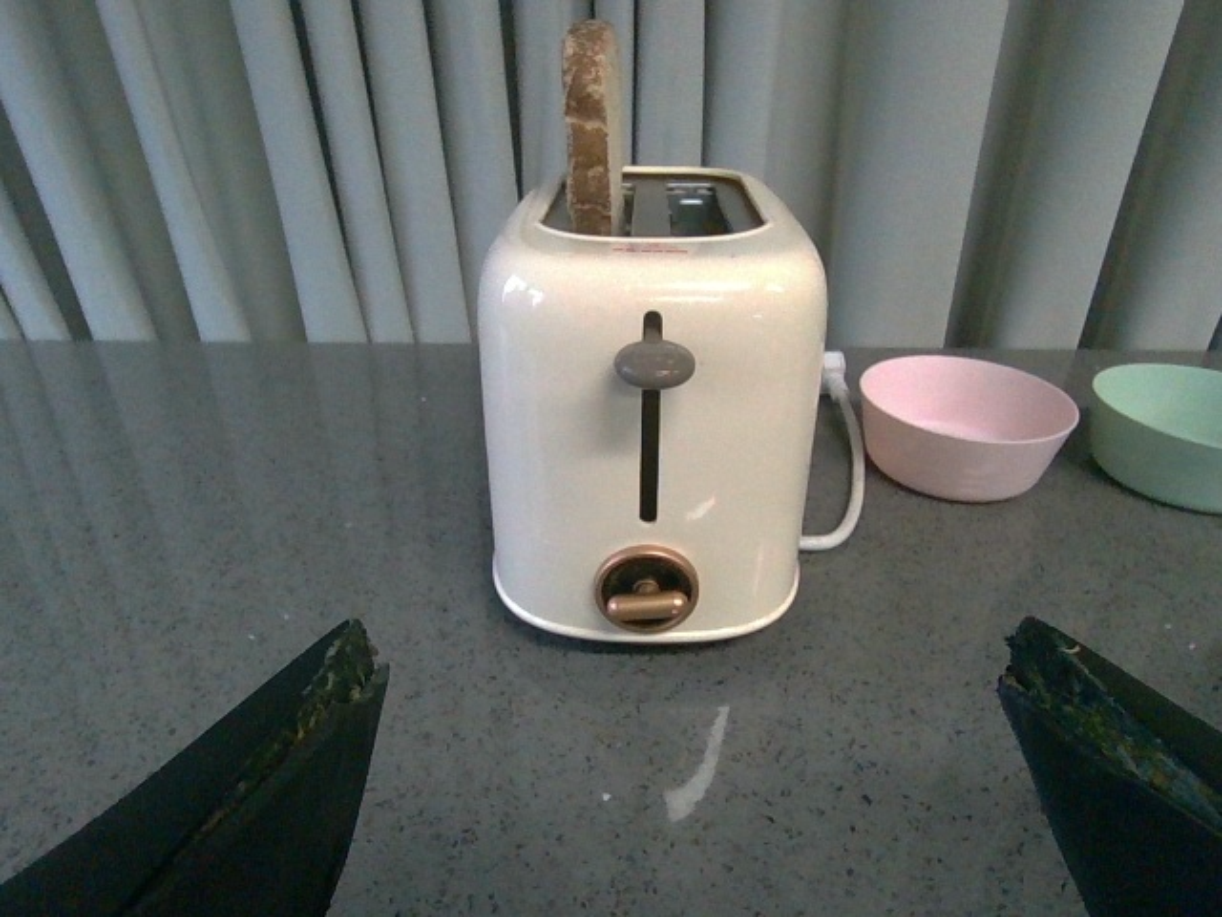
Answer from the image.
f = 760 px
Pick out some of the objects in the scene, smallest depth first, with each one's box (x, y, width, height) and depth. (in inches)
white toaster: [477, 168, 350, 474]; 9.5 in
bread slice: [561, 19, 63, 216]; 11.1 in
green bowl: [1090, 363, 132, 151]; 15.3 in
pink bowl: [861, 355, 218, 147]; 19.0 in

